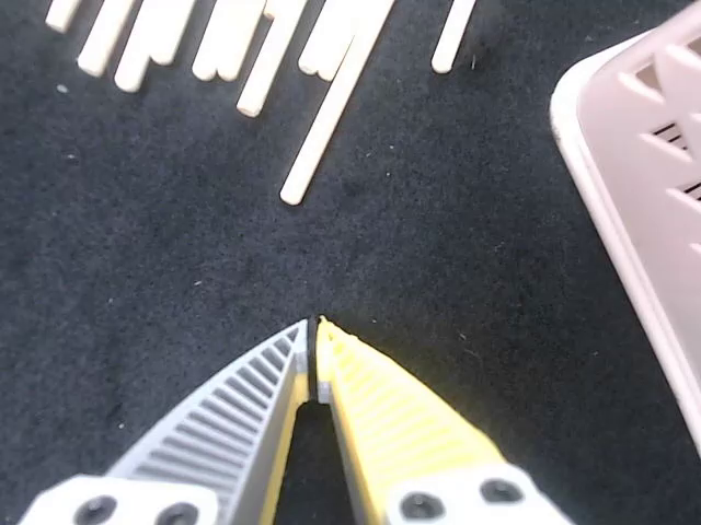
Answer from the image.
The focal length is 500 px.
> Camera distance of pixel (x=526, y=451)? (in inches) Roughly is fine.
I'd say 6 in.
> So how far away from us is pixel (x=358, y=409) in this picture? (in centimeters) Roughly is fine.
Pixel (x=358, y=409) sits about 10 cm away.
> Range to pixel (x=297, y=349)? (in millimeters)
Maybe 121 mm.
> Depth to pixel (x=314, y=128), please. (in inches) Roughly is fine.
6 in, roughly.
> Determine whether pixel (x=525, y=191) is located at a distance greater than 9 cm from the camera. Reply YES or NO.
YES
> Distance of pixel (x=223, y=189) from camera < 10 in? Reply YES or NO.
YES
